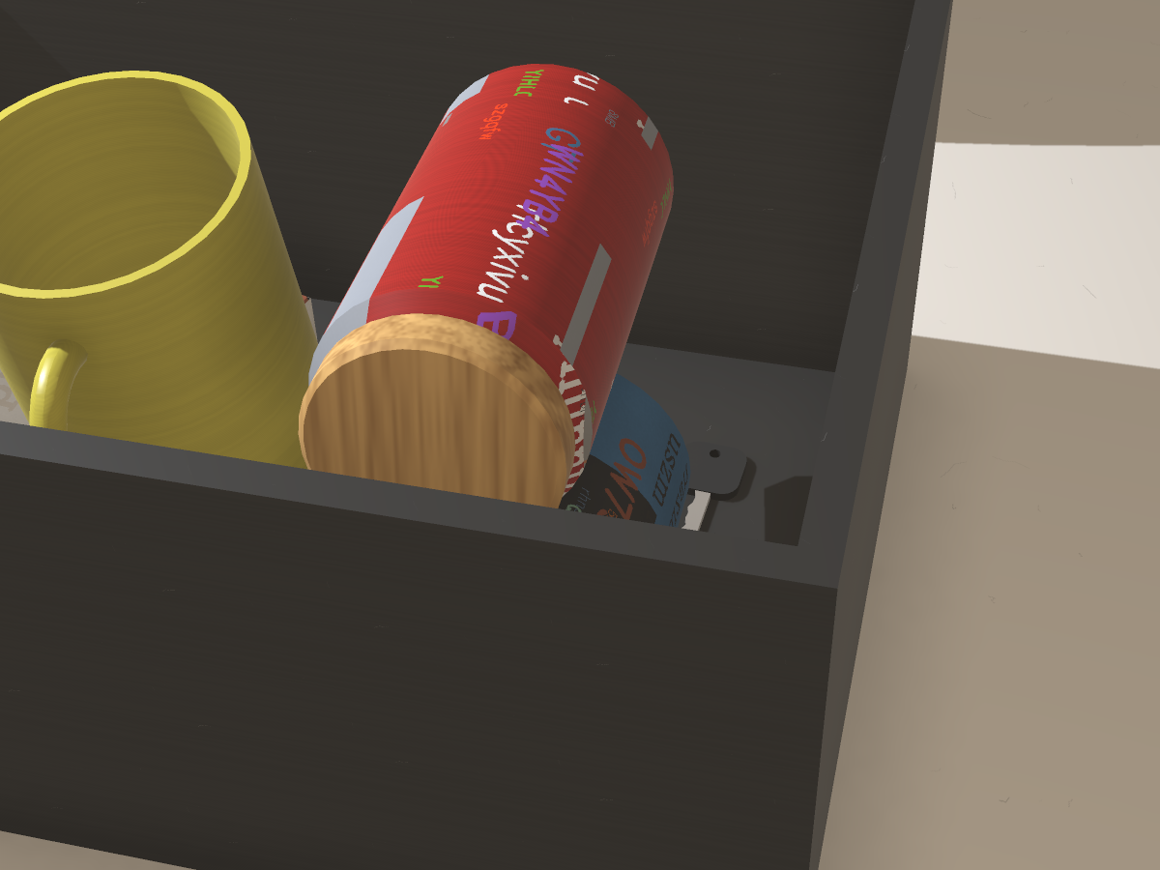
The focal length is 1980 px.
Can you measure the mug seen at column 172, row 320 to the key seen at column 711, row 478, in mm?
around 220 millimetres
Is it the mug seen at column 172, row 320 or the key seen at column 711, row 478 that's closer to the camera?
the mug
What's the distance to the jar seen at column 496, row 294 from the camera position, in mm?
around 497 millimetres
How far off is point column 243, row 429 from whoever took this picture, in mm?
around 578 millimetres
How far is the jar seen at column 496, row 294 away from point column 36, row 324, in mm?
around 129 millimetres
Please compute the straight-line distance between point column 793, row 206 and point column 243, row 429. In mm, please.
around 212 millimetres
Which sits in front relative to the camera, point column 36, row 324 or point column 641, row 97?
point column 36, row 324
